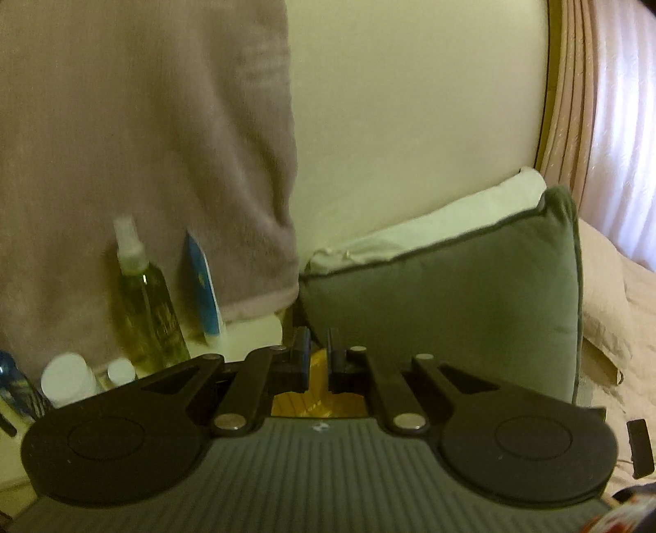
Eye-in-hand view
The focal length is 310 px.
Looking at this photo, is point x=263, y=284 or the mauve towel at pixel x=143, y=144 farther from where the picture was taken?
point x=263, y=284
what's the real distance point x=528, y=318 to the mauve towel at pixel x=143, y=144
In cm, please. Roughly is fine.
41
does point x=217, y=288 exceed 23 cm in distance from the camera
yep
